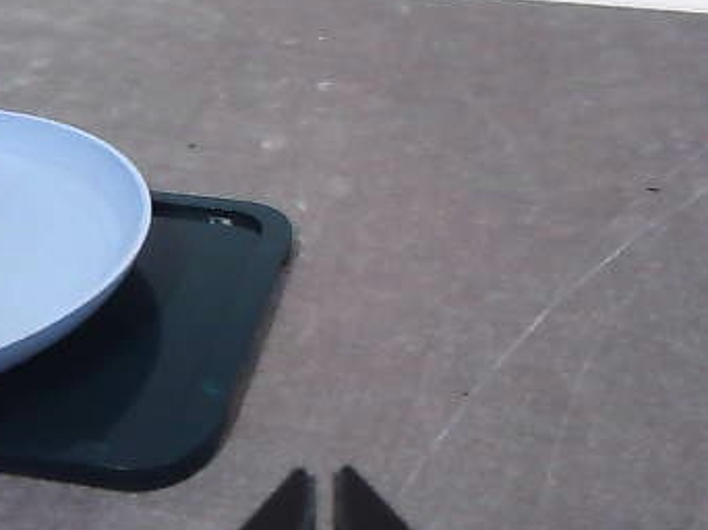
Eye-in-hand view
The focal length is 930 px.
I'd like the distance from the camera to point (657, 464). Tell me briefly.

Around 0.299 meters.

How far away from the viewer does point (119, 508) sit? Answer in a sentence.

It's roughly 0.268 meters from the lens.

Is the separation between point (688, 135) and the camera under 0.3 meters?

no

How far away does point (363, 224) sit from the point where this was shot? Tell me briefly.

About 0.412 meters.

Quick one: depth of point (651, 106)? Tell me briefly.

0.545 meters or so.

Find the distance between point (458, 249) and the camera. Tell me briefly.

Roughly 0.399 meters.

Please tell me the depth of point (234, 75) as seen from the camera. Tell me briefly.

Around 0.545 meters.

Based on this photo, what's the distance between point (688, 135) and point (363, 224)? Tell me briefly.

roughly 0.209 meters

